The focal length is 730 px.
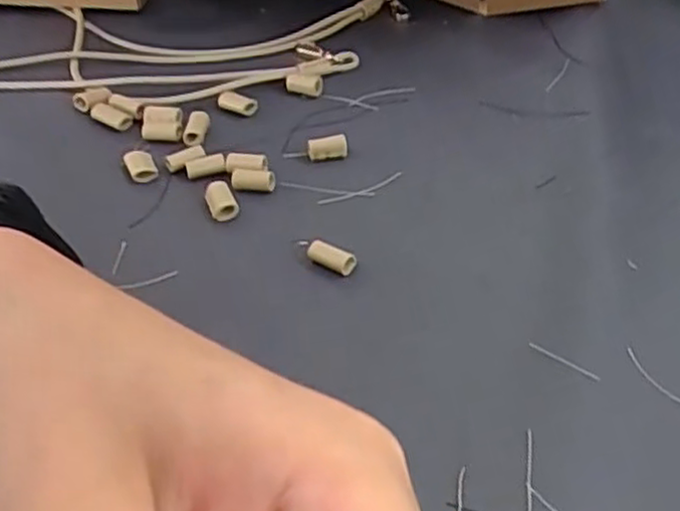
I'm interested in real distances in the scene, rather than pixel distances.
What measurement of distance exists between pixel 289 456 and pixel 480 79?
1.214 feet

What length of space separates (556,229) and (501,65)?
12.2cm

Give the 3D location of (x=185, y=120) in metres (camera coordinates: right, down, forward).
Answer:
(-0.087, -0.076, 0.413)

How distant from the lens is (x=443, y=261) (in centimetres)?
39.1

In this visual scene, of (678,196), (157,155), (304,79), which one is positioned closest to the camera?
(678,196)

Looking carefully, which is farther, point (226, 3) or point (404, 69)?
point (226, 3)

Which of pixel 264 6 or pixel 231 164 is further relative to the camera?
pixel 264 6

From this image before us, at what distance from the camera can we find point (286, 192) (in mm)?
377

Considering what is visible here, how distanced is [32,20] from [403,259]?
33.9 cm

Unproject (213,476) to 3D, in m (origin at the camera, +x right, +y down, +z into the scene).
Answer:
(-0.017, 0.030, 0.100)

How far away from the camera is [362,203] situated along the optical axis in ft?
1.232

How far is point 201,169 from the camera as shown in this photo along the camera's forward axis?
38.5 centimetres

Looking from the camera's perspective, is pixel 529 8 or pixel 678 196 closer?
pixel 678 196

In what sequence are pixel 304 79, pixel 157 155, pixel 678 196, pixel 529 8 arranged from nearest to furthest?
pixel 678 196 < pixel 157 155 < pixel 304 79 < pixel 529 8

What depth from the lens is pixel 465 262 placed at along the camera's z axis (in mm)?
391

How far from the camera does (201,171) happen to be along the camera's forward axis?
38.4cm

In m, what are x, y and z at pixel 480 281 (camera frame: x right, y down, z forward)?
(0.075, 0.014, 0.389)

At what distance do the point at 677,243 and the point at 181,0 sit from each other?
15.56 inches

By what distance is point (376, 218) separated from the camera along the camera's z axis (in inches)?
14.97

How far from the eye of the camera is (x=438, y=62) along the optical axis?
457 millimetres

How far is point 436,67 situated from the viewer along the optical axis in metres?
0.452

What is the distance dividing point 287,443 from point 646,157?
0.324 meters

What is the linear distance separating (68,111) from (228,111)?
93 mm
